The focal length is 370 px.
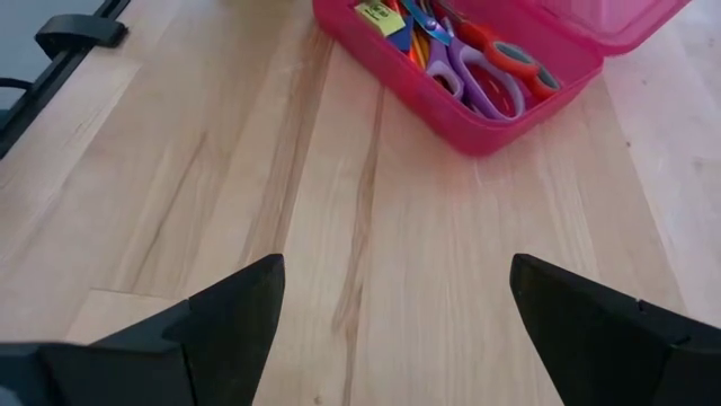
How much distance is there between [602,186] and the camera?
0.821 feet

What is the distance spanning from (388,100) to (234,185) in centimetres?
12.9

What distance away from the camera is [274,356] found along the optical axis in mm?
178

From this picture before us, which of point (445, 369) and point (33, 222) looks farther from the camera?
point (33, 222)

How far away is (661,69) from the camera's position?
1.070 ft

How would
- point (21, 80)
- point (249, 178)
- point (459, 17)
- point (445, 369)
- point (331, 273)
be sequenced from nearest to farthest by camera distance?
point (445, 369) → point (331, 273) → point (249, 178) → point (21, 80) → point (459, 17)

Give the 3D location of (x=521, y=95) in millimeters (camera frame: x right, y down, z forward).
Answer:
(112, -76, 255)

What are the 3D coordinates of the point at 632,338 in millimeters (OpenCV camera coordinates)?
(48, 24, 64)

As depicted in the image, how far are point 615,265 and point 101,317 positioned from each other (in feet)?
0.941

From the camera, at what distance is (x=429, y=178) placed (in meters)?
0.242

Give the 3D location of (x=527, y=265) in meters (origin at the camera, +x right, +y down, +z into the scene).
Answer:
(0.045, 0.017, 0.098)

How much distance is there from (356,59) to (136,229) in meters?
0.203

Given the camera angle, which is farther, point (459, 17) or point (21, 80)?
point (459, 17)

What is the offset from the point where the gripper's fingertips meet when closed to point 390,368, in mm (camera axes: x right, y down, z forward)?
(4, 62, 70)

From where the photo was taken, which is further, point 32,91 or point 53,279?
point 32,91

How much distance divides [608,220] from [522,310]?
180 millimetres

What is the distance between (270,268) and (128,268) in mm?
145

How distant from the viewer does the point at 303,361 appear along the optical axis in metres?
0.178

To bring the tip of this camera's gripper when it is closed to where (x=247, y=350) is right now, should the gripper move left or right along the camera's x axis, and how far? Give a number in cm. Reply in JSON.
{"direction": "left", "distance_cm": 3.6}

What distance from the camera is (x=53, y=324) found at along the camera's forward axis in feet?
0.582

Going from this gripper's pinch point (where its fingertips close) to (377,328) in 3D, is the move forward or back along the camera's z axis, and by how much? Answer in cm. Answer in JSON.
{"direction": "forward", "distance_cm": 7.9}

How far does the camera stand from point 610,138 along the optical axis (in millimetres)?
275

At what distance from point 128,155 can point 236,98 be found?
0.081 meters

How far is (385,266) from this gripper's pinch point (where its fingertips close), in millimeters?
99

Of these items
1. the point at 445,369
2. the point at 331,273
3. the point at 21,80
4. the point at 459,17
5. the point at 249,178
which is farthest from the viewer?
the point at 459,17

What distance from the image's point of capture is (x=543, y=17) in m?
0.291

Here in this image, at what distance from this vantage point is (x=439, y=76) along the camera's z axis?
269mm
